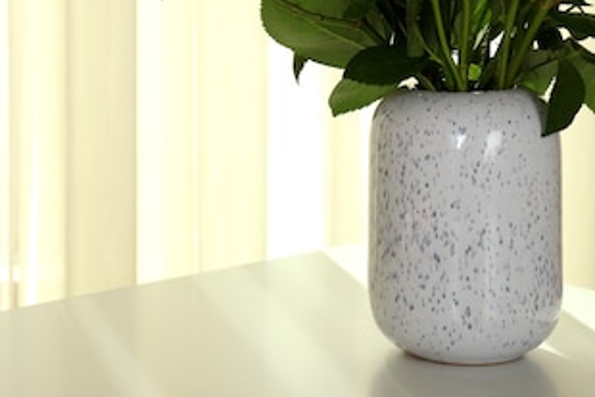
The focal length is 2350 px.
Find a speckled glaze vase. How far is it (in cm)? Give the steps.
Pixel: (465, 225)
Edges: (457, 94), (471, 363)
Span in the image = sqrt((471 - 457)^2 + (363 - 94)^2) = 269 px
True span: about 15.9 cm
Distance from the camera = focal length * true span / span in the image = 2350 * 15.9 / 269 = 138.9 cm
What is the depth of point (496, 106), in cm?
138.6
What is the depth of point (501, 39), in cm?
139.7
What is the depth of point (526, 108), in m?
1.394
